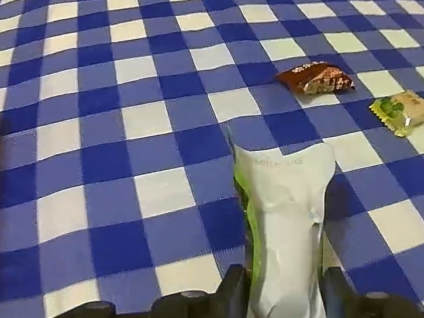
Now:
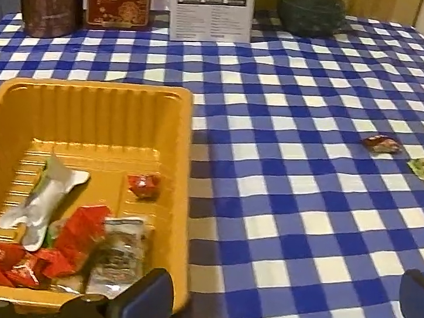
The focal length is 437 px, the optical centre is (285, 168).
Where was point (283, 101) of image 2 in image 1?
[140, 31]
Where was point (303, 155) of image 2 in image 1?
[167, 124]
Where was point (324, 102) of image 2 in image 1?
[211, 21]
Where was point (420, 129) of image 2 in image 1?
[379, 43]
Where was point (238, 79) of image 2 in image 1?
[72, 11]
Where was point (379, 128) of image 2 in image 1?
[309, 50]
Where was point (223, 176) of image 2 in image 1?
[14, 201]
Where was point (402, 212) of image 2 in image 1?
[374, 218]
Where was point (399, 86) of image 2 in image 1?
out of view
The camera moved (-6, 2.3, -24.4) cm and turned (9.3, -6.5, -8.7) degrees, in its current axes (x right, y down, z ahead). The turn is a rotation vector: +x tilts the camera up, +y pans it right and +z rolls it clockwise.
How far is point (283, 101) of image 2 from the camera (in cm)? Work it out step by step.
Match in image 1: (140, 31)
Lens distortion: too large to triangulate
Depth by eye: about 58.6 cm
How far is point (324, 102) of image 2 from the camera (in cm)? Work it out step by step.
Match in image 1: (211, 21)
Lens distortion: too large to triangulate
Depth by eye: about 59.9 cm
